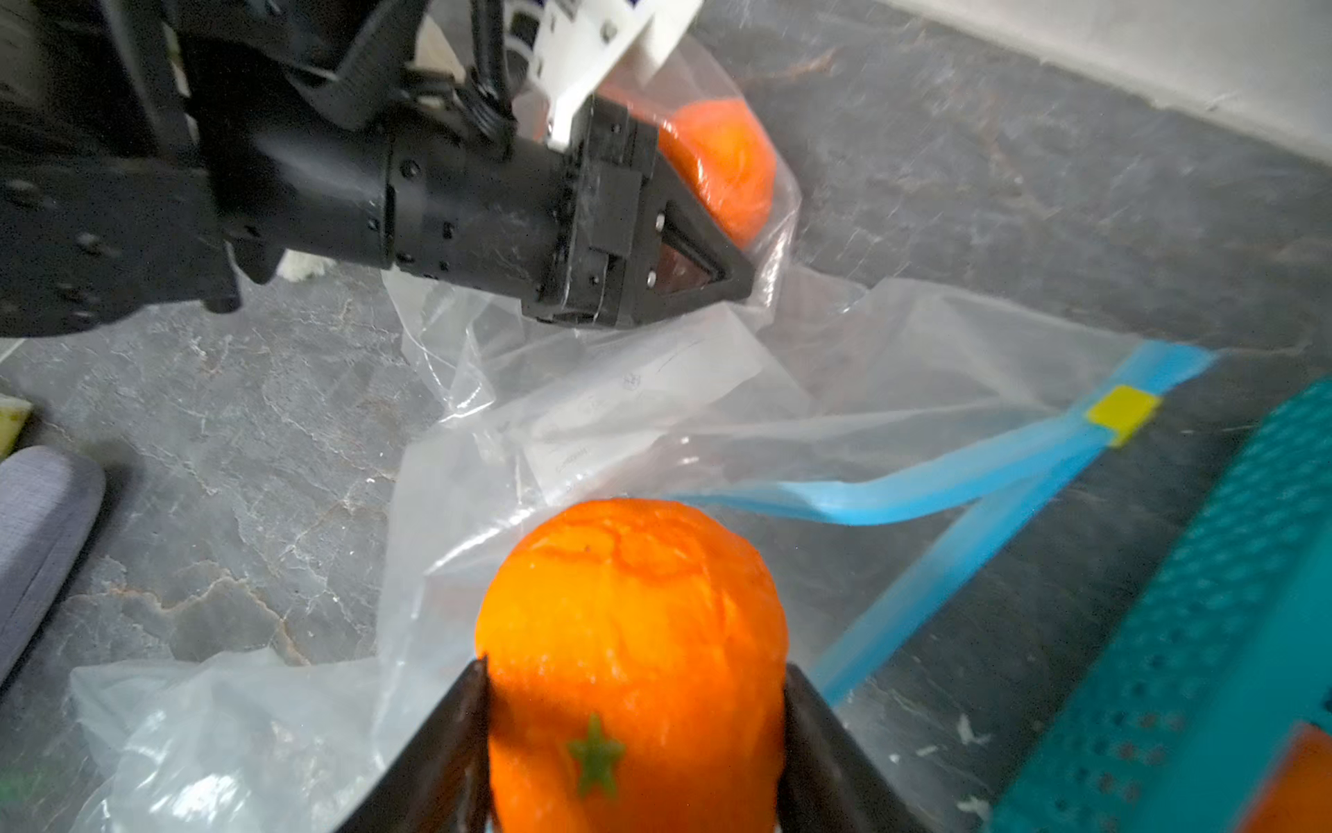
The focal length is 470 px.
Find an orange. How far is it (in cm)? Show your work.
Location: (631, 623)
Endpoints: (488, 666), (784, 666)
Size in the image = 784 - 488 = 296 px
Physical size: about 5.1 cm
Distance from the camera = focal length * physical size / size in the image = 470 * 5.1 / 296 = 8.1 cm
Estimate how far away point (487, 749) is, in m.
0.080
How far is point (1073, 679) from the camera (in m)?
0.184
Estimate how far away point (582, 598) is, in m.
0.080
